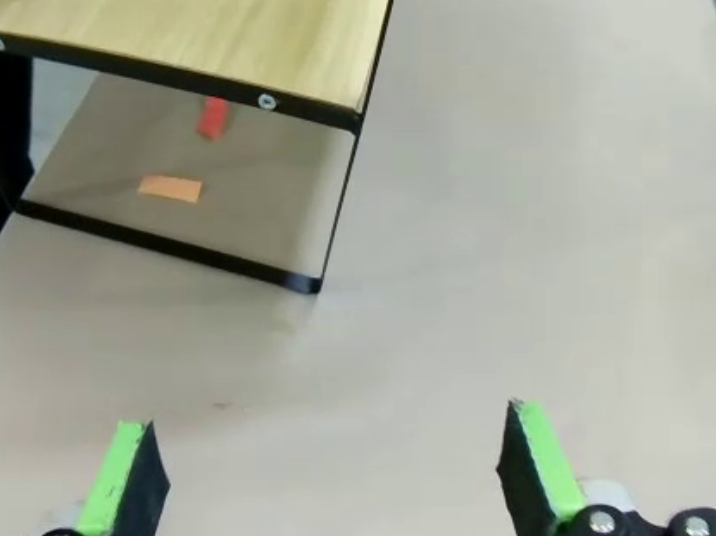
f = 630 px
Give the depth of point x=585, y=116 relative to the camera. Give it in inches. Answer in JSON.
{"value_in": 19.5}
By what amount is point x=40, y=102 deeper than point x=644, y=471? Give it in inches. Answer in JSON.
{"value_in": 39.1}
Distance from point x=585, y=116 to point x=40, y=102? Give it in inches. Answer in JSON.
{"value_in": 51.8}
